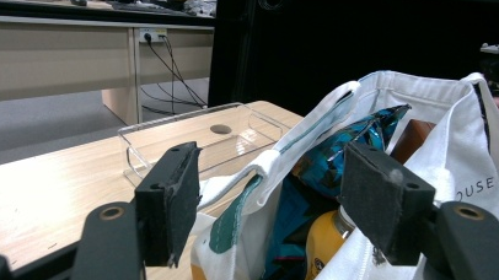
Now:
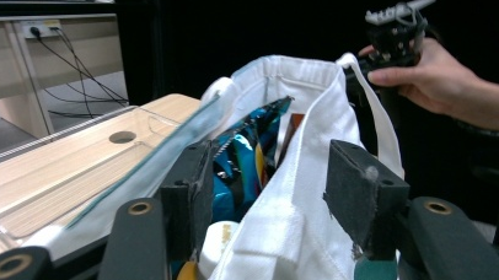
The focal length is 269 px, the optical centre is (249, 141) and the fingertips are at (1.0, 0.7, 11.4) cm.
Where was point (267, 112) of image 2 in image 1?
[389, 114]
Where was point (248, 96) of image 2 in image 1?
[361, 103]
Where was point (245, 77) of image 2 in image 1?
[364, 85]
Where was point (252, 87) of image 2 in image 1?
[365, 96]
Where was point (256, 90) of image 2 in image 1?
[367, 99]
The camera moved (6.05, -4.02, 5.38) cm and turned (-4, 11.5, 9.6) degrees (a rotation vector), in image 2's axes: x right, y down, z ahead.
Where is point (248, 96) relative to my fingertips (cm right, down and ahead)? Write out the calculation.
Match in image 1: (361, 103)
Lens distortion: small
Corrected for the turn = (361, 103) rotated by (4, -11.5, -9.6) degrees = (294, 73)
Shift in x = 294 - 248 = 46 px
Pixels from centre = 294 - 249 = 45 px
Depth = (focal length · move right - pixels from centre · move ahead) / shift = (269 · 6.05 - 45 · 5.38) / 46 = (1627.45 - 242.1) / 46 = 1385.35 / 46 = 30.1 cm
Right of the camera = (x - centre x) · depth / focal length = (248 - 249) · 30.1 / 269 = -0.1 cm
Down from the camera = (y - centre y) · depth / focal length = (96 - 141) · 30.1 / 269 = -5.0 cm
Offset = (right, down, depth) - fingertips = (-0.1, -5.0, 30.1) - (1.0, 0.7, 11.4) = (-1.1, -5.7, 18.7) cm
Would closing now pinch that exact spot? no
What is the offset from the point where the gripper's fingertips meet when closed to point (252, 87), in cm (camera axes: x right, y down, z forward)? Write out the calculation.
Match in image 1: (365, 96)
Lens distortion: small
Corrected for the turn = (365, 96) rotated by (4, -11.5, -9.6) degrees = (297, 66)
Shift in x = 297 - 252 = 45 px
Pixels from centre = 297 - 249 = 48 px
Depth = (focal length · move right - pixels from centre · move ahead) / shift = (269 · 6.05 - 48 · 5.38) / 45 = (1627.45 - 258.24) / 45 = 1369.21 / 45 = 30.4 cm
Right of the camera = (x - centre x) · depth / focal length = (252 - 249) · 30.4 / 269 = 0.3 cm
Down from the camera = (y - centre y) · depth / focal length = (87 - 141) · 30.4 / 269 = -6.1 cm
Offset = (right, down, depth) - fingertips = (0.3, -6.1, 30.4) - (1.0, 0.7, 11.4) = (-0.7, -6.8, 19.0) cm
Would closing now pinch that exact spot? no
